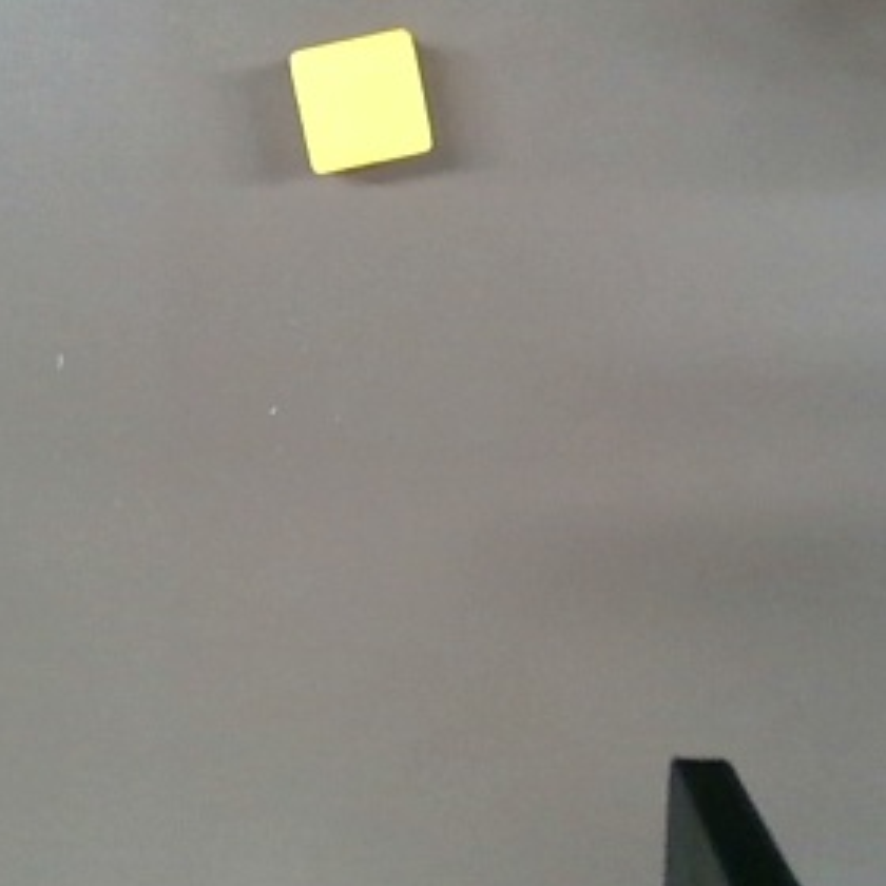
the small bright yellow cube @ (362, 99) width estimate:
4.8 cm
